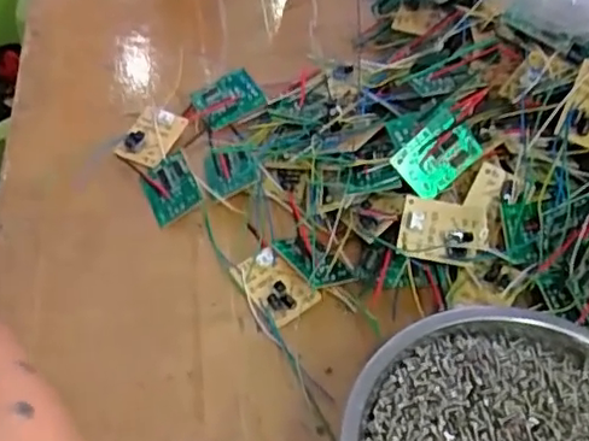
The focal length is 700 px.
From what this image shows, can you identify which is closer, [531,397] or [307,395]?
[531,397]

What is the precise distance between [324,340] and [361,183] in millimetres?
83

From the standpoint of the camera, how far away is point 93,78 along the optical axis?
1.494ft

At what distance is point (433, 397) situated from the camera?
0.283 meters

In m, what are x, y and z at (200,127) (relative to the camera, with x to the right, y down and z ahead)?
(-0.057, -0.057, 0.424)

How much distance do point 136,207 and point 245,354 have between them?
0.355 feet

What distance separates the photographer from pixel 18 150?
39.8 centimetres

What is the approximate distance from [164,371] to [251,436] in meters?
0.050

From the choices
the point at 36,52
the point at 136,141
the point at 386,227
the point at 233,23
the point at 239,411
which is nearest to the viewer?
the point at 239,411

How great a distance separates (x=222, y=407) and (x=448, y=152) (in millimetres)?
167

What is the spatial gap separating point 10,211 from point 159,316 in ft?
0.337

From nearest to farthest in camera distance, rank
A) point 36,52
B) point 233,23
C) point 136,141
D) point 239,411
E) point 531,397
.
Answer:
1. point 531,397
2. point 239,411
3. point 136,141
4. point 36,52
5. point 233,23

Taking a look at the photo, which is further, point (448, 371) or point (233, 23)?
point (233, 23)

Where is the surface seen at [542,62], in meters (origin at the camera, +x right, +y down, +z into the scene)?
(0.132, -0.084, 0.380)

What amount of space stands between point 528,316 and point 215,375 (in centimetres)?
14.2

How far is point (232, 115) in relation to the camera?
42.5 cm

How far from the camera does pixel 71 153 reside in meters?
0.402

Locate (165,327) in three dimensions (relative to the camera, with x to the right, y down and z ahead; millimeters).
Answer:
(-62, 52, 337)

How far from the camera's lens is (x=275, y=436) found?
30.5 centimetres

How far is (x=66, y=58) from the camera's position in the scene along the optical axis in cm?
46.9

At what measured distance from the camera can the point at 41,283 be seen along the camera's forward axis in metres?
0.346

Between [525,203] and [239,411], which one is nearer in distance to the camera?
[239,411]

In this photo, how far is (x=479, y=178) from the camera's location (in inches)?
14.31
